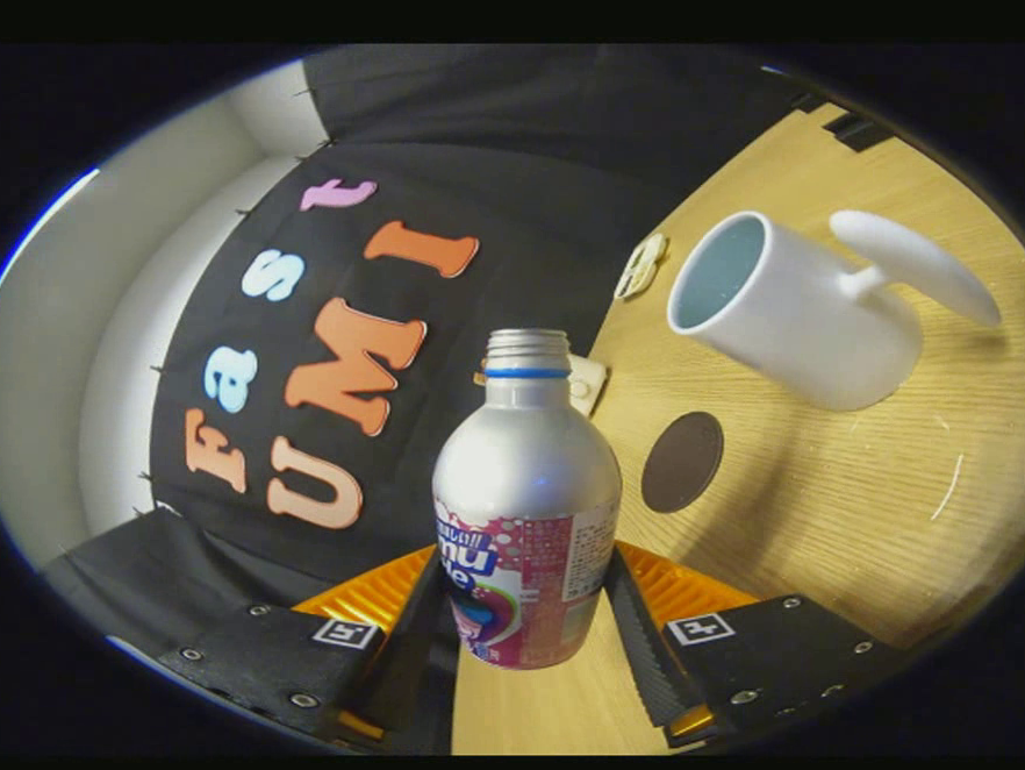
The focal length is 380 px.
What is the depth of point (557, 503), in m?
0.10
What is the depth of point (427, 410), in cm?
74.7
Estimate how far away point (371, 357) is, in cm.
72.4
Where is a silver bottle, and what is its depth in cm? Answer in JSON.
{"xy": [525, 494], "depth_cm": 10.0}
